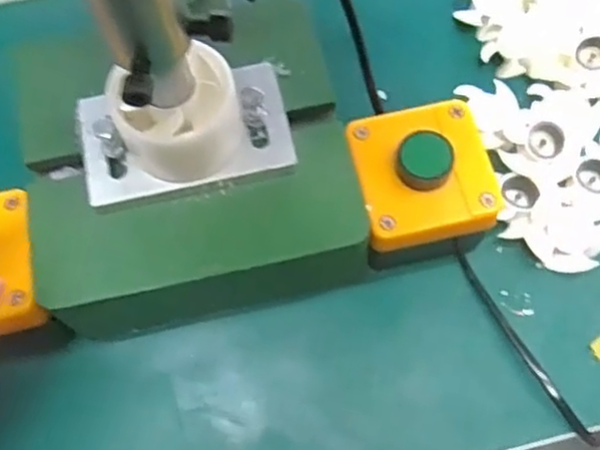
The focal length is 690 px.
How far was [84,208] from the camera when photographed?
0.34m

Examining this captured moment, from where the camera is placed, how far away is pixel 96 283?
1.053 feet

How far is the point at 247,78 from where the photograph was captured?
1.148 ft

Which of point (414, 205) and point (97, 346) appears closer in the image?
point (414, 205)

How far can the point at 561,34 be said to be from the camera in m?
0.41

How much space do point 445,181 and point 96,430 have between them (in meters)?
0.22

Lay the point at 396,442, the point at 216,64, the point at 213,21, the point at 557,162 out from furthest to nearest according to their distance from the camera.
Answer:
the point at 557,162 → the point at 396,442 → the point at 216,64 → the point at 213,21

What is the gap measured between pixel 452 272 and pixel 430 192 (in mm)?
63

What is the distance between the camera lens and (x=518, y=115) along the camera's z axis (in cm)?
40.1

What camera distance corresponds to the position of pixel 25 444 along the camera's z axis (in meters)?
0.36

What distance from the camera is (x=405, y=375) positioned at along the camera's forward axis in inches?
14.29

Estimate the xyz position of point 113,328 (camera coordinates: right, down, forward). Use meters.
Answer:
(-0.100, 0.055, 0.373)

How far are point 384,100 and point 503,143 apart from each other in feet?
0.26

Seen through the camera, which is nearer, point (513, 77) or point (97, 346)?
point (97, 346)

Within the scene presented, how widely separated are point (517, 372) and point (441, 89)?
0.18 metres

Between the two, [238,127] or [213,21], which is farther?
[238,127]

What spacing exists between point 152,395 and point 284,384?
71 millimetres

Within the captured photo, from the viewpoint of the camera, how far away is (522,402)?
35.3cm

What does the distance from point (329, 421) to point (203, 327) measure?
0.273 feet

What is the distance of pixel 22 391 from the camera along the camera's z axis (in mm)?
365

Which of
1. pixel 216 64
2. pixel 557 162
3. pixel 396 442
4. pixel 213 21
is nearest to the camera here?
pixel 213 21

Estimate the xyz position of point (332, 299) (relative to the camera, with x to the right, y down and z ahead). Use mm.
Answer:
(18, 40, 374)

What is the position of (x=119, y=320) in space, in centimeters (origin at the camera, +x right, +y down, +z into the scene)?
(-9.6, 5.1, 37.3)
